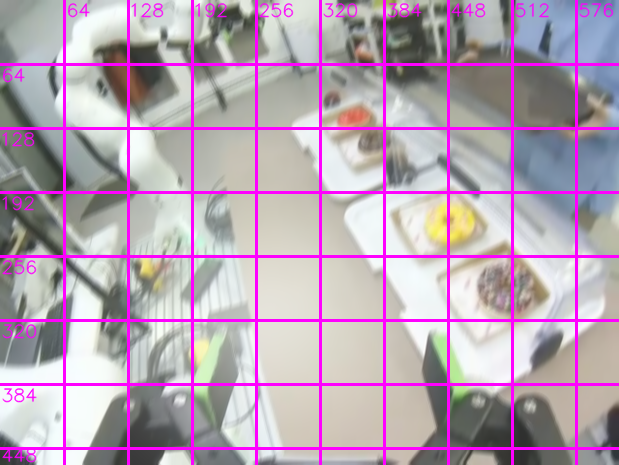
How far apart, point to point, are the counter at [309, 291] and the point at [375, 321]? 5.6 inches.
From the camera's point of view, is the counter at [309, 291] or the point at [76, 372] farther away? The counter at [309, 291].
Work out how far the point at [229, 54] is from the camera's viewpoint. 143.1 inches.
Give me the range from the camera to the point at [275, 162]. 38.8 inches.
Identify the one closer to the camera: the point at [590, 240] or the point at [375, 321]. The point at [590, 240].
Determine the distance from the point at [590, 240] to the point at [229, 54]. 163.2 inches.
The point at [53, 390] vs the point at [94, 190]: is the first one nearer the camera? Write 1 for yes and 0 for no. 1
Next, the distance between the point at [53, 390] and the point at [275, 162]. 32.1 inches.
